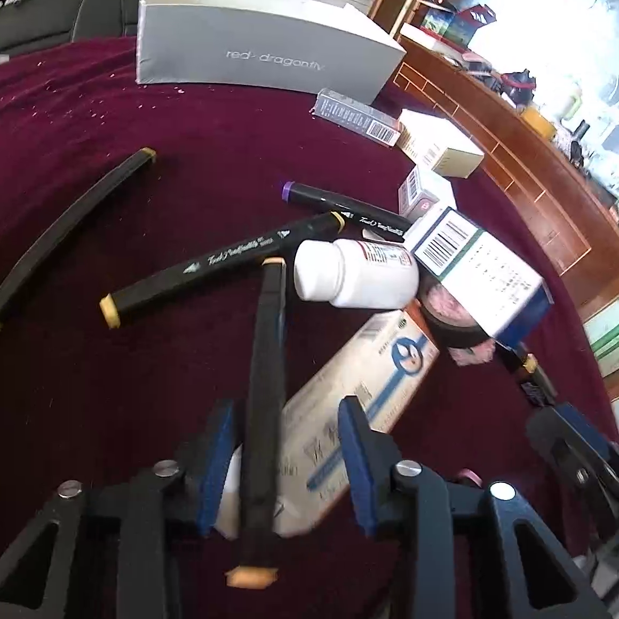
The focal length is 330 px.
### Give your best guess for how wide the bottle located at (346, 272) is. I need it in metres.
0.034 metres

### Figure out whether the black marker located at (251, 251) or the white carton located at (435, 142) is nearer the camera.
Looks like the black marker.

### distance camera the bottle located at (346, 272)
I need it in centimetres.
15.0 centimetres from the camera.

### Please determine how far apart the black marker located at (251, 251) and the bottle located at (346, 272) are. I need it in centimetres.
It's about 4.9 centimetres.

